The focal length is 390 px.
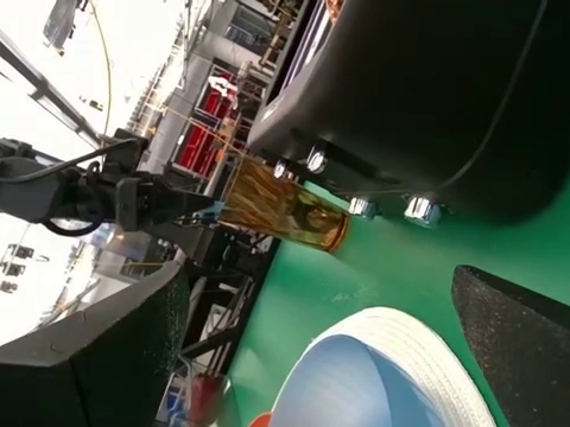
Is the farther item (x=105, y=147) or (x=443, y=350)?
(x=105, y=147)

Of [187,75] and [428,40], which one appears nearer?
[428,40]

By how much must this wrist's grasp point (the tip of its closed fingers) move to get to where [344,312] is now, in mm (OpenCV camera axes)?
(55, 92, 325)

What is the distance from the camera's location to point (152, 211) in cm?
45.4

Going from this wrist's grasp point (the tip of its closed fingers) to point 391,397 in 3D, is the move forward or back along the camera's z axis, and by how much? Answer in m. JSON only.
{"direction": "forward", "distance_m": 0.090}

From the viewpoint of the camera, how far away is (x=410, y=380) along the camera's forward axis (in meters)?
0.23

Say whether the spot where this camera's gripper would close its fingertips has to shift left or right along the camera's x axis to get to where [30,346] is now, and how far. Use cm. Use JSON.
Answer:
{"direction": "left", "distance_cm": 5.3}

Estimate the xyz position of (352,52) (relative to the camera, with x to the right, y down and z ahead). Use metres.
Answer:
(0.035, -0.084, 0.203)

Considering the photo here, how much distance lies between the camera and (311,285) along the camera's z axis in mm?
557

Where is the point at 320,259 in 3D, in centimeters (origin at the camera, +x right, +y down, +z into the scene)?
(5.2, 6.7, 56.7)

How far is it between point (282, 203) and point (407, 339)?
23.1 centimetres

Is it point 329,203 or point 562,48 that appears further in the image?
point 329,203

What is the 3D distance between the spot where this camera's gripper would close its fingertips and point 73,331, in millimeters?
64

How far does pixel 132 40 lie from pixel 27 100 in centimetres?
118.6

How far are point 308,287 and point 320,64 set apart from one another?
0.41 m

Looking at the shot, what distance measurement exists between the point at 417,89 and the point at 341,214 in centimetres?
31.2

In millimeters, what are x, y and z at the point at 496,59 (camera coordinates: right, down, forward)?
(123, -89, 222)

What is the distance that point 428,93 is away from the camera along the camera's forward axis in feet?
0.70

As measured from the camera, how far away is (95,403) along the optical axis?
0.220 feet

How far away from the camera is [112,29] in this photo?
3994 millimetres

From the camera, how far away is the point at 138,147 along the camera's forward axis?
47.4 cm

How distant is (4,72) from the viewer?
128.45 inches

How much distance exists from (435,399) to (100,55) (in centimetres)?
460.4

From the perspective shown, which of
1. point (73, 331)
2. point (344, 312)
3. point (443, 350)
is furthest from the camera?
point (344, 312)

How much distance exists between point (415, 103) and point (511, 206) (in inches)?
3.89

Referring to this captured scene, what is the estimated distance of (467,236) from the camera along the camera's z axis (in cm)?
30.0

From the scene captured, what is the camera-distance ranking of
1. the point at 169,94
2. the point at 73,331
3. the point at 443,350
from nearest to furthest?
1. the point at 73,331
2. the point at 443,350
3. the point at 169,94
